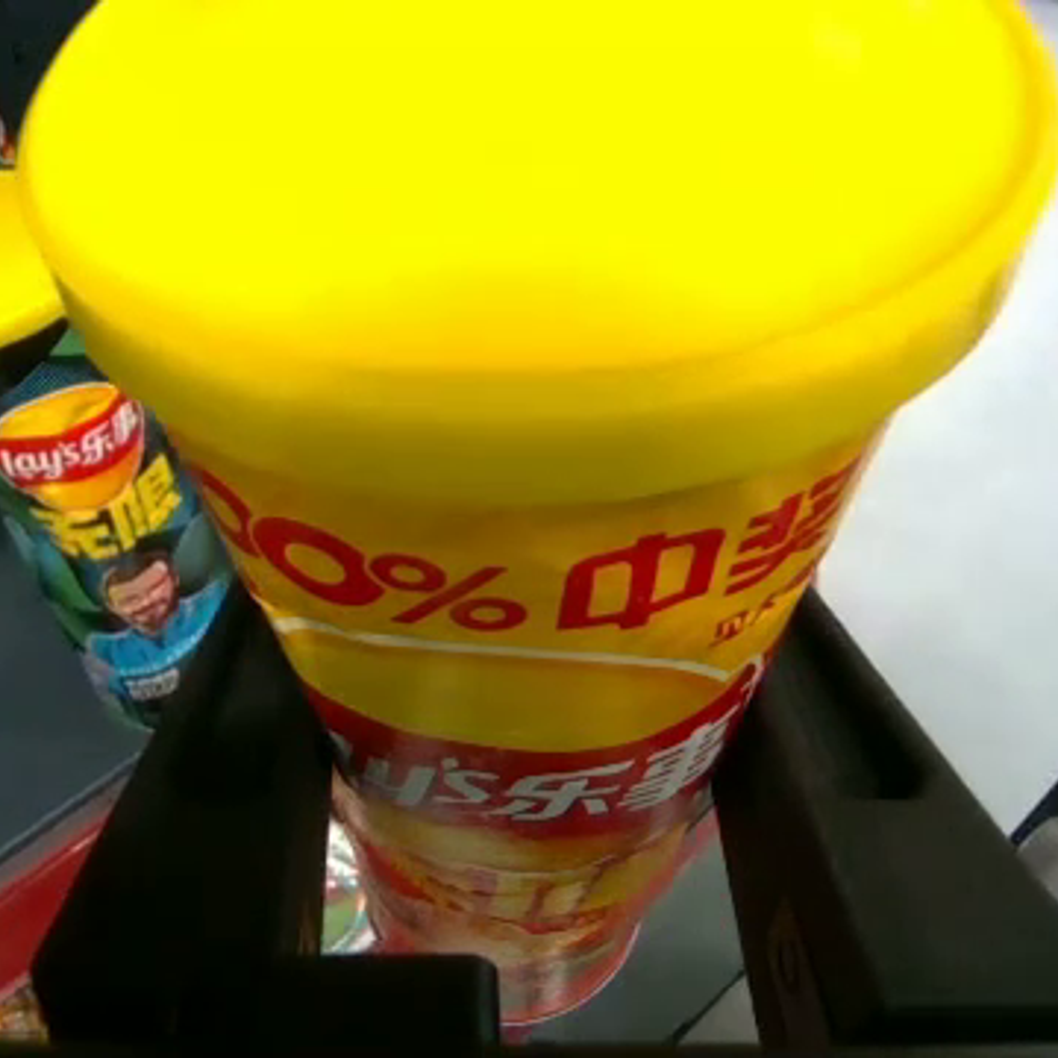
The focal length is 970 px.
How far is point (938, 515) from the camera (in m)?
1.627
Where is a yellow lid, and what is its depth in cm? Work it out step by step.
Position in the image: (486, 248)
Opposite edges: (42, 249), (1018, 249)
Size in pixels = 1018 − 42 = 976 px
Actual size ≈ 5.1 cm
Distance from the camera = focal length × actual size ÷ size in pixels = 970 × 5.1 ÷ 976 = 5.1 cm
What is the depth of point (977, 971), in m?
0.063
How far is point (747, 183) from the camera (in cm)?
5.1
